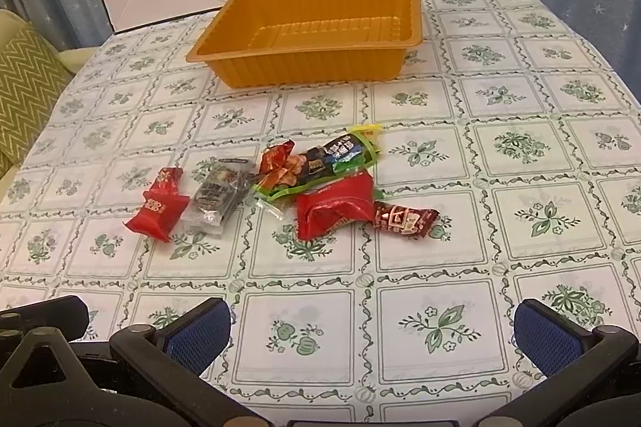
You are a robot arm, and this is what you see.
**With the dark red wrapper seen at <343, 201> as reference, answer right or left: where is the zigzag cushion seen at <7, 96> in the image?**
Left

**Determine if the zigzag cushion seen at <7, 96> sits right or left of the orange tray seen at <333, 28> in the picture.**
Left

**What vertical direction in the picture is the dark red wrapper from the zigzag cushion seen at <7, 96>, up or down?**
Down

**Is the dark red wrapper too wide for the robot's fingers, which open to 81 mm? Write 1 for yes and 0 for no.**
0

